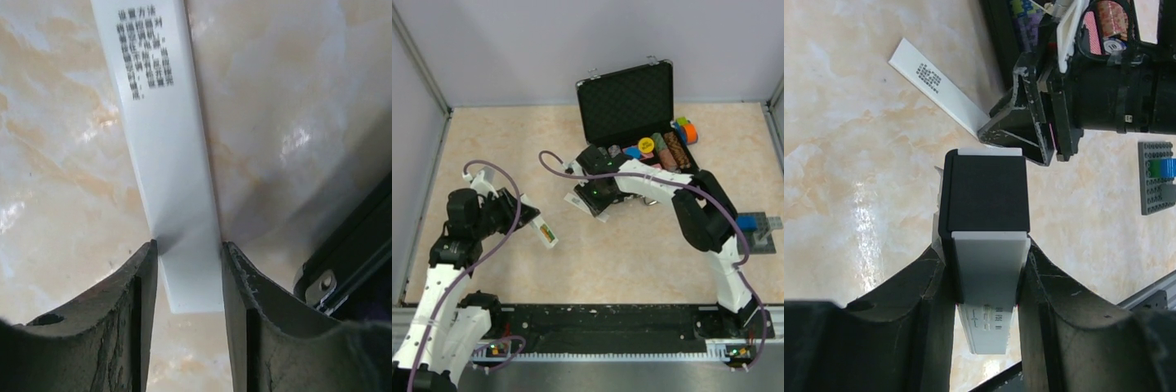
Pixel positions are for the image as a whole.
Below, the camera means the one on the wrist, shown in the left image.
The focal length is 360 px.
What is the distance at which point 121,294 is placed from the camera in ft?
0.289

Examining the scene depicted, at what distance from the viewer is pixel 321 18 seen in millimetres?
110

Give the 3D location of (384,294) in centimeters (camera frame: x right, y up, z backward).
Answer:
(6.1, -3.2, -11.4)

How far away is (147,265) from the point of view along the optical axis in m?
0.116

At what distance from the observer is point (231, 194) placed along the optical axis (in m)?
0.142

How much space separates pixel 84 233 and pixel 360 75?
124mm

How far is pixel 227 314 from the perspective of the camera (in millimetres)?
125

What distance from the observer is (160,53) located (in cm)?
11.6

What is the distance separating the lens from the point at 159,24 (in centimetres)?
11.2

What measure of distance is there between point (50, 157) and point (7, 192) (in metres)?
0.028

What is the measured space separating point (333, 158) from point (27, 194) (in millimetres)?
124

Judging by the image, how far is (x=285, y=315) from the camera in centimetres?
7.5

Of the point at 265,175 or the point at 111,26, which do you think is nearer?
the point at 111,26

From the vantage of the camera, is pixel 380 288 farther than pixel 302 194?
No

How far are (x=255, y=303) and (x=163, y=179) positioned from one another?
0.068 metres

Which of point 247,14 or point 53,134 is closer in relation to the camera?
point 247,14

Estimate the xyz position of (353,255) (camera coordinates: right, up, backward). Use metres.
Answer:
(0.052, -0.019, -0.117)

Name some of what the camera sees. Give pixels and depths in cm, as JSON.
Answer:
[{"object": "white printed strip", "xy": [164, 138], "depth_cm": 13.0}]
